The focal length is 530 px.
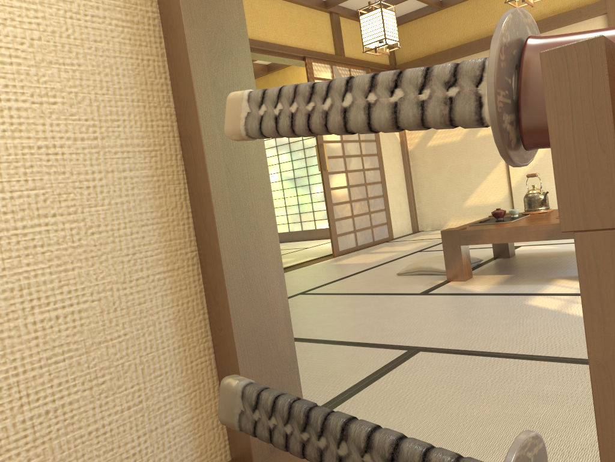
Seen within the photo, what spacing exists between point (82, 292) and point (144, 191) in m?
0.24

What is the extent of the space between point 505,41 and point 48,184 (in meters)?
0.88

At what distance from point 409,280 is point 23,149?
10.7 feet

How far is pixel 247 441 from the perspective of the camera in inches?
46.4

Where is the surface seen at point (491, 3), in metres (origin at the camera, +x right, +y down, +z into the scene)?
(2.29, -2.82, 6.62)

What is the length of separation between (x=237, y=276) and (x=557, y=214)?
3.09 meters

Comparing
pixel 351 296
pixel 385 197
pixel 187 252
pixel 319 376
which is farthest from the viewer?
pixel 385 197

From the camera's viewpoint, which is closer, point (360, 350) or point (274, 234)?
point (274, 234)

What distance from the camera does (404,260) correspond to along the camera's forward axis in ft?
16.3

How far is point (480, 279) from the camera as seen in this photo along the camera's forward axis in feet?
11.6

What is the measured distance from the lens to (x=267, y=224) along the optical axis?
4.15 ft

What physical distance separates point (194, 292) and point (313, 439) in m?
0.80

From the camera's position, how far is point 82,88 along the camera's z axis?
1.02 meters

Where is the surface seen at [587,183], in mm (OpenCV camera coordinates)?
(95, -16, 181)

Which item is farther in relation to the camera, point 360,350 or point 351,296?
point 351,296

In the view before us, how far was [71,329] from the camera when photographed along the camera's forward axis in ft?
3.16

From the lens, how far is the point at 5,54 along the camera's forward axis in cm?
91

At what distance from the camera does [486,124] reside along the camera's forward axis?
308mm

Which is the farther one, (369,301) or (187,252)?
(369,301)

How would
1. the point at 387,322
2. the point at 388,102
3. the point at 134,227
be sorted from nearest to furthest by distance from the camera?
the point at 388,102, the point at 134,227, the point at 387,322

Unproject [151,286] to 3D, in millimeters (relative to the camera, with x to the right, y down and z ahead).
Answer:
(-322, 113, 1096)

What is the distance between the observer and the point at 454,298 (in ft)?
10.1

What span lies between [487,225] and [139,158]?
2913 mm
